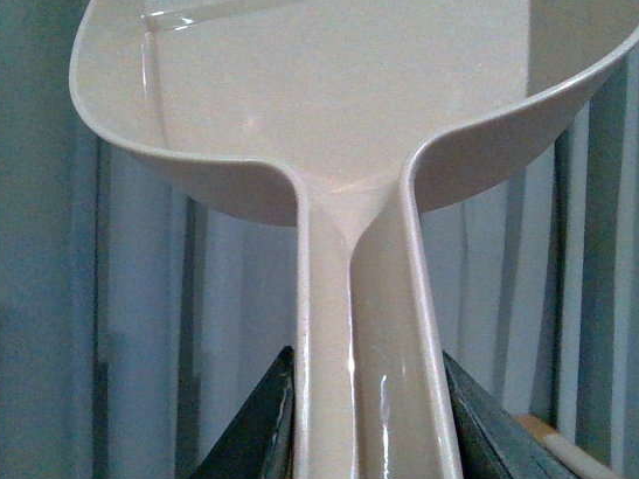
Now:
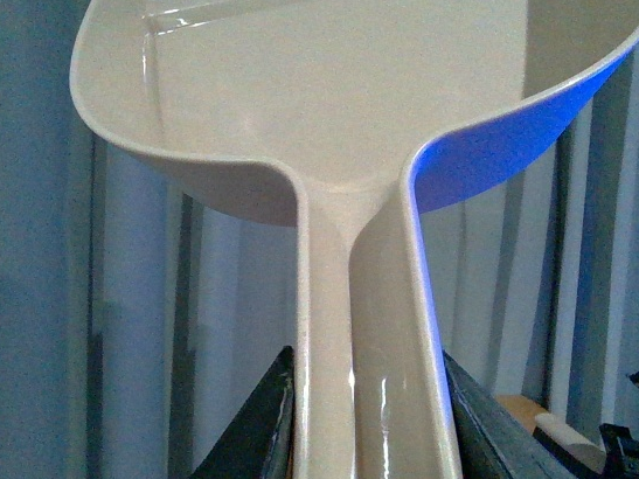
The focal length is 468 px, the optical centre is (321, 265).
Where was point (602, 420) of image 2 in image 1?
[612, 439]
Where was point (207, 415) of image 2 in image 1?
[213, 442]
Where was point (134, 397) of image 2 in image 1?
[140, 426]
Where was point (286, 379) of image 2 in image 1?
on the gripper
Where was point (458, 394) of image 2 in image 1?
on the gripper
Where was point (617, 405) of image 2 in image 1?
[626, 424]
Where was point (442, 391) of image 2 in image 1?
on the gripper
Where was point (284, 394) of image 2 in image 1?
on the gripper
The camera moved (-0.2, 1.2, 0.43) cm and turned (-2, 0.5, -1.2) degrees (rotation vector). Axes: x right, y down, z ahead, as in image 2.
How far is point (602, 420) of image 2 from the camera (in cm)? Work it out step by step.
Match in image 1: (612, 439)
Lens distortion: small
Corrected for the turn = (612, 439) rotated by (2, -0.5, 1.2) degrees = (599, 426)
Parallax in y = 426 - 420 = 6 px, too small to triangulate
Depth ≈ 78.9 cm
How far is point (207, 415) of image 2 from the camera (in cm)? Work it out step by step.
Match in image 1: (213, 442)
Lens distortion: small
Corrected for the turn = (213, 442) rotated by (2, -0.5, 1.2) degrees = (207, 422)
Parallax in y = 422 - 415 = 7 px, too small to triangulate
Depth ≈ 68.8 cm
